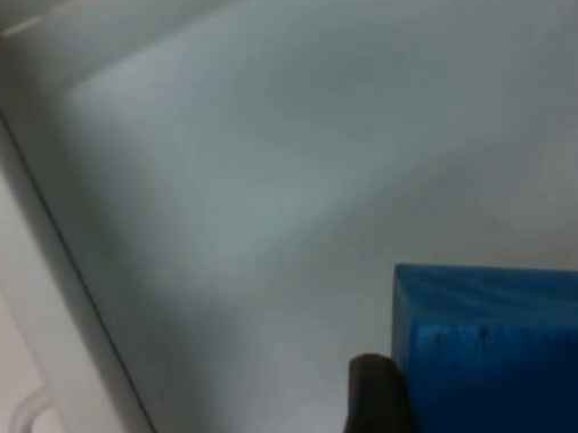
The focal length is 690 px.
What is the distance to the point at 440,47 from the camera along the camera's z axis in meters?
0.234

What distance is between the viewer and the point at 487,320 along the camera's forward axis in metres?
0.106

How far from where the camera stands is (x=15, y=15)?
8.78 inches

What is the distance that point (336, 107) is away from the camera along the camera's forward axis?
0.760 ft

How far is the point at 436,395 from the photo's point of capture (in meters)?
0.102

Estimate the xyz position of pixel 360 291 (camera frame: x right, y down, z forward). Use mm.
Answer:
(23, 24, 225)

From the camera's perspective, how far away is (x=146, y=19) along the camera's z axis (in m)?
0.233

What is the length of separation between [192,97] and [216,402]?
99 millimetres

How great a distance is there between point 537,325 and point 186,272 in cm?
13.8

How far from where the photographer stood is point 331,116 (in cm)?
23.1

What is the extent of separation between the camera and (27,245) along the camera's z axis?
0.532ft

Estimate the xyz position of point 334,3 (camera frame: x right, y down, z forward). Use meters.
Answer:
(0.015, -0.072, 0.236)

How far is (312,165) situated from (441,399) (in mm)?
135

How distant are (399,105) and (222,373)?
0.105 meters

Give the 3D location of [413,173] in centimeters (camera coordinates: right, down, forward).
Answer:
(4.1, -1.4, 22.9)

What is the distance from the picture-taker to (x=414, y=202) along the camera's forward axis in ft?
0.748

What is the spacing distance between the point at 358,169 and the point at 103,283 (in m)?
0.090

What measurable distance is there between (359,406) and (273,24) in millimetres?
169
